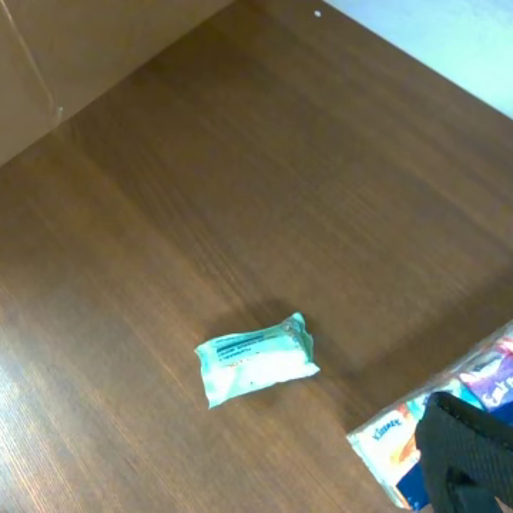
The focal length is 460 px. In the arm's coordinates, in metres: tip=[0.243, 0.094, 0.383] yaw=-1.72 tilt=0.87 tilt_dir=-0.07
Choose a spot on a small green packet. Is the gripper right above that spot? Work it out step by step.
Small green packet: at (252, 361)
Where the gripper would land: (227, 452)
Error right in the image ~ 0.027 m
Error up in the image ~ 0.083 m
Image right, in the arm's axes = (cos(yaw), sin(yaw)) = (cos(-1.72), sin(-1.72)) = (-0.149, -0.989)
Image up, in the arm's axes = (-sin(yaw), cos(yaw)) = (0.989, -0.149)
Move = error right * image right + error up * image up = 0.027 * (-0.149, -0.989) + 0.083 * (0.989, -0.149) = (0.078, -0.039) m
New position = tip + move = (0.243, 0.094) + (0.078, -0.039) = (0.321, 0.055) m
Length of the move = sqrt(0.078**2 + (-0.039)**2) = 0.087 m
Lined up (within 0.02 m)? 0.087 >= 0.02, so no
